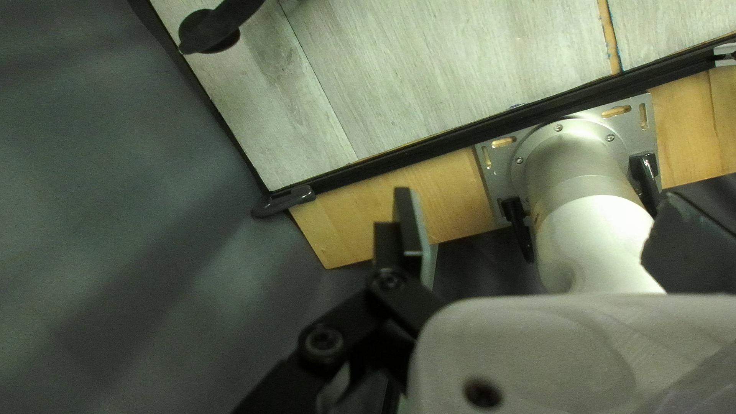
> Which of the two, pixel <664, 76> or pixel <419, 383>, is further from the camera? Reply in plain English.
Pixel <664, 76>.
> How far do you reckon pixel <96, 147> is from pixel <664, 76>, in mm? Reply in plain English.
Straight line: 600 mm.
> What distance is there between pixel <554, 143> and pixel <177, 211>, in mm? Reply in plain English.
The distance is about 443 mm.
> Could you check if pixel <550, 107> is closer to the camera than 200 mm? True or false?
False.
> Which is farther out, pixel <234, 269> or pixel <96, 147>? Reply in plain English.
Pixel <234, 269> is the farther one.
> how about pixel <554, 143>, is it farther than 200 mm from the camera
True or false?
True.
